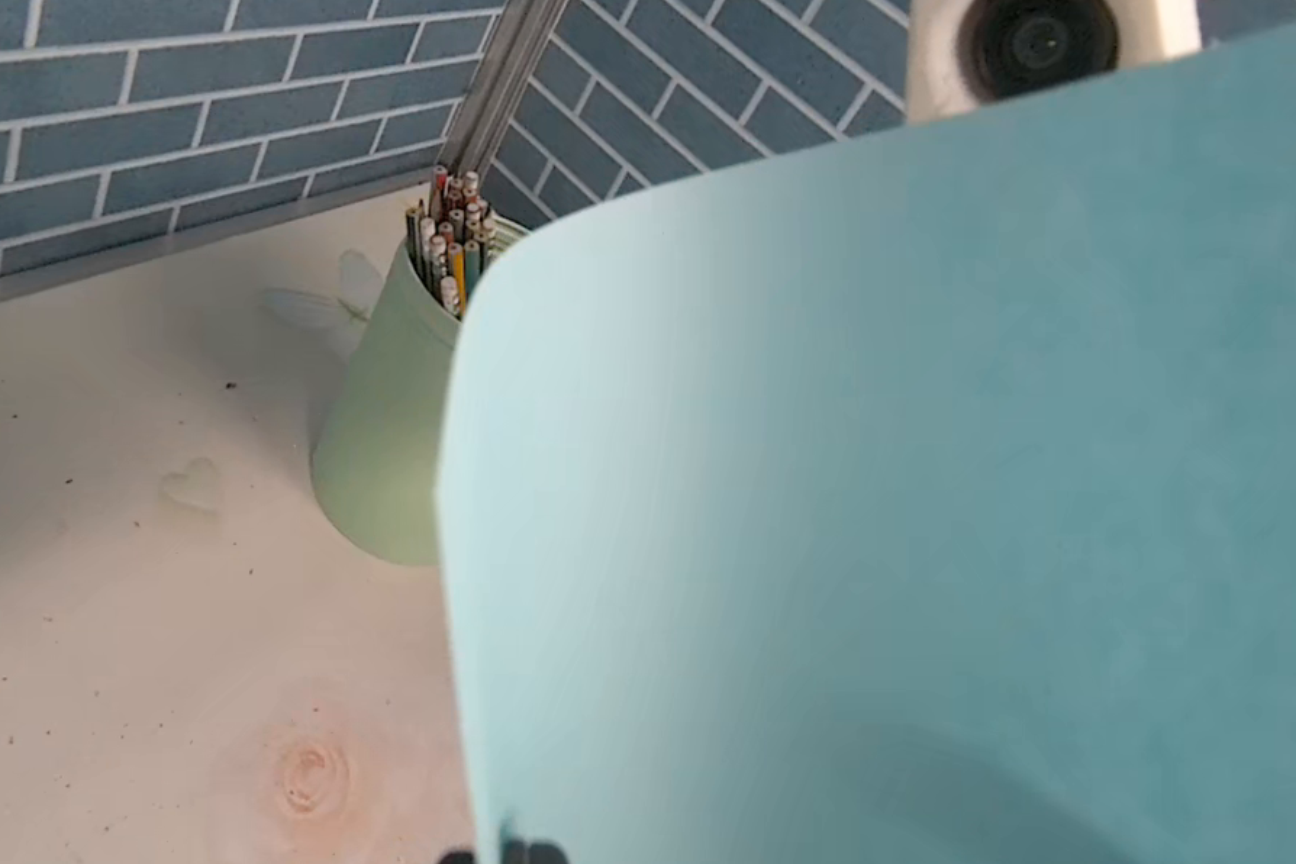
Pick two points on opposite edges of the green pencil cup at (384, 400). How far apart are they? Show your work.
Physical size ≈ 16.0 cm
Opposite edges: (370, 552), (398, 252)
Size in pixels = √((398 − 370)² + (552 − 252)²) = 301 px
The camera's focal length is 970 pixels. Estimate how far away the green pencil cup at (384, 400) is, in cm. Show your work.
Distance from the camera = focal length × physical size ÷ size in pixels = 970 × 16.0 ÷ 301 = 51.6 cm
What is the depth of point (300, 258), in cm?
66.9
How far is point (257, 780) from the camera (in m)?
0.426
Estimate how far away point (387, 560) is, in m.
0.533
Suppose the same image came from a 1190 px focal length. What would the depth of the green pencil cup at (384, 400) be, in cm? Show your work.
Distance from the camera = focal length × physical size ÷ size in pixels = 1190 × 16.0 ÷ 301 = 63.3 cm
